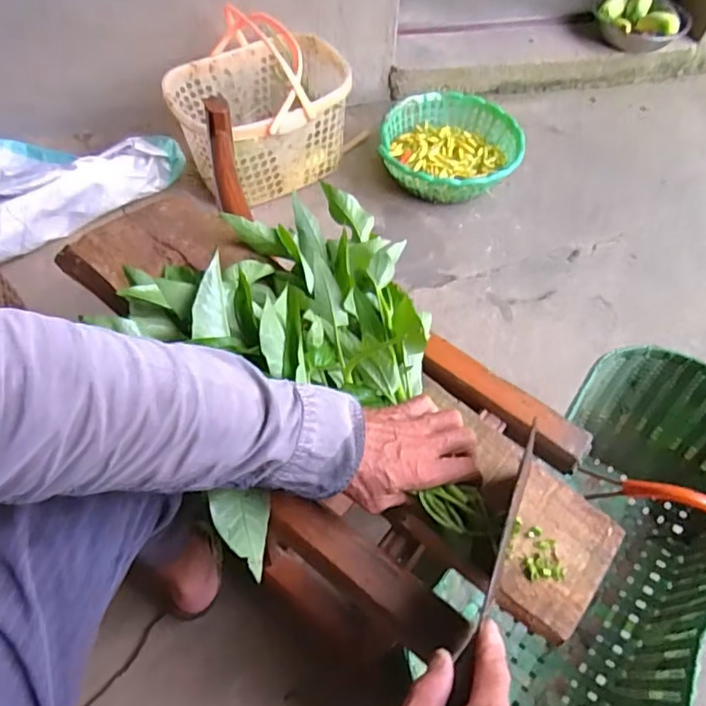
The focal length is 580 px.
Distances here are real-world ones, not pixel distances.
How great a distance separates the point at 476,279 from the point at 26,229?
92.9 cm

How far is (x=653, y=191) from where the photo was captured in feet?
4.732

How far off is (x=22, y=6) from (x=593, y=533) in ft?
4.888

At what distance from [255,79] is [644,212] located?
992 mm

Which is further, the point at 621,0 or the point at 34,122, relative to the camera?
the point at 621,0

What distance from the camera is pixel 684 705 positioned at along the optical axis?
0.608 meters

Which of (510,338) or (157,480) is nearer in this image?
(157,480)

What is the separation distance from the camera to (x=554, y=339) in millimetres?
1147

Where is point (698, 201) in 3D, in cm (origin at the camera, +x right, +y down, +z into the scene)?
(84.2, -36.8, 142.1)

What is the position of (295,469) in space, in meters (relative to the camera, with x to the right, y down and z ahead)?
(-0.044, 0.090, 0.452)

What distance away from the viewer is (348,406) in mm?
480

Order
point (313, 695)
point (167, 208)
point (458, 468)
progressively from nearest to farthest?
1. point (458, 468)
2. point (167, 208)
3. point (313, 695)

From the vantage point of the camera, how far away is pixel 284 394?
0.435 m

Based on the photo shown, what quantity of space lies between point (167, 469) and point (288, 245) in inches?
13.43

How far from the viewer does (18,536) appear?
403 millimetres

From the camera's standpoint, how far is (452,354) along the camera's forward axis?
63.3 cm

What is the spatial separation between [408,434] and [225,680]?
20.63 inches

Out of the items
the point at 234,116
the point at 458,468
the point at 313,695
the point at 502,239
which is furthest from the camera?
the point at 234,116

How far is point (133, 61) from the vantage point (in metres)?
1.373

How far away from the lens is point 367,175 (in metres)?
1.444

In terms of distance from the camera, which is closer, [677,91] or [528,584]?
[528,584]

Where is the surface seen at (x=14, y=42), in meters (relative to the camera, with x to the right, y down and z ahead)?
(-0.763, -0.699, 1.313)

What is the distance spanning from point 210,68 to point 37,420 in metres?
1.250
